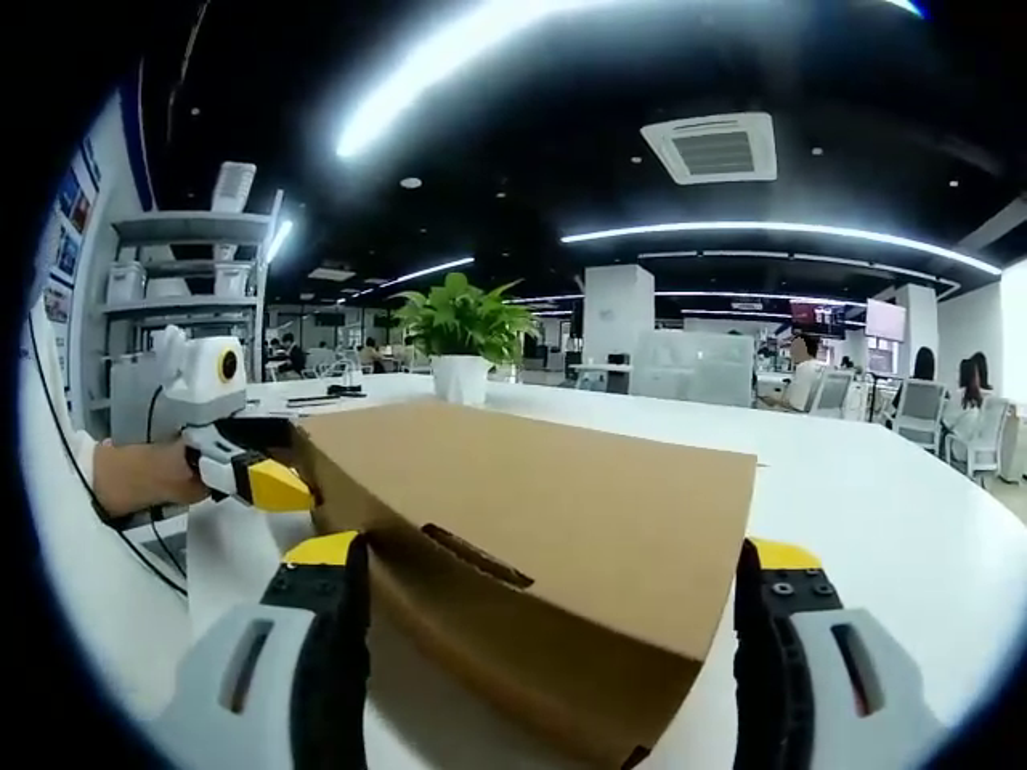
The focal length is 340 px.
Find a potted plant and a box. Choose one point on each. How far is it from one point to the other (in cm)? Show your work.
Potted plant: pixel (461, 324), depth ≈ 76.8 cm
Box: pixel (554, 560), depth ≈ 8.1 cm
Difference across the image ≈ 27.4 cm
Depth difference = 76.8 - 8.1 = 68.7 cm
Distance = √(difference across the image² + depth difference²) = √(27.4² + 68.7²) = 74.0 cm
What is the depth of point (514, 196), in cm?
312.2
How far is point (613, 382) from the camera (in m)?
4.418
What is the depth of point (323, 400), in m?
0.791
